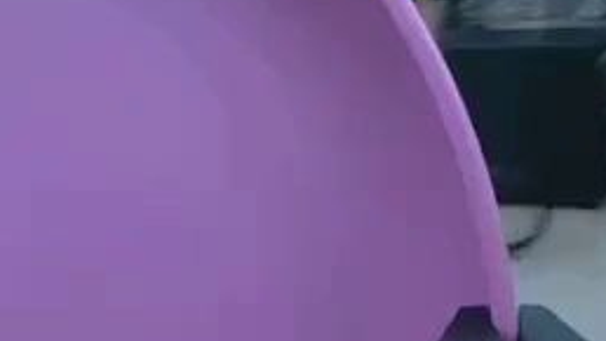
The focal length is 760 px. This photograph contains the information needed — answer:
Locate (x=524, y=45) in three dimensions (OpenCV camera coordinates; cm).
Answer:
(69.6, -39.0, 231.6)

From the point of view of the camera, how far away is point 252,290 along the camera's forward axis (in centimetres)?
13.7

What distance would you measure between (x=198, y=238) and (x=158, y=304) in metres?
0.015

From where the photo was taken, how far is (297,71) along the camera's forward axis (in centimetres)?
12.7

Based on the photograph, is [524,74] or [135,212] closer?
[135,212]

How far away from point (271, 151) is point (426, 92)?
0.032 metres

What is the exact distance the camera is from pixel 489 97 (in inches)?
95.17

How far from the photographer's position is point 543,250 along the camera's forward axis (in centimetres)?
229.2

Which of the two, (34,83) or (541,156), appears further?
(541,156)

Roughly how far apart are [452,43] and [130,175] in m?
2.399

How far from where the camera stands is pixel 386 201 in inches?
4.75

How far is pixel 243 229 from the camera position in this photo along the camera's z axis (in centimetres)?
13.7

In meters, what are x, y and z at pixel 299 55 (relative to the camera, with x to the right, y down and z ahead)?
(0.000, -0.018, 0.126)

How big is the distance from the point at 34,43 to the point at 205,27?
34mm

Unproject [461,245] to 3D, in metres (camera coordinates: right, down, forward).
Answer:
(0.024, 0.011, 0.112)

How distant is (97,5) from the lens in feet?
0.466

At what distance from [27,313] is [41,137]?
3.3cm

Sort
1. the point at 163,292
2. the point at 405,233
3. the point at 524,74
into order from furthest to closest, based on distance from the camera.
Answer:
the point at 524,74
the point at 163,292
the point at 405,233

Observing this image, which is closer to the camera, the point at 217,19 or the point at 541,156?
the point at 217,19

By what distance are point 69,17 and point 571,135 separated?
241.2 cm

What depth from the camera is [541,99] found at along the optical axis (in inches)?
92.97

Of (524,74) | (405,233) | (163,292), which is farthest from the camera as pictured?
(524,74)

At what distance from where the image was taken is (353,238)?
0.126 meters
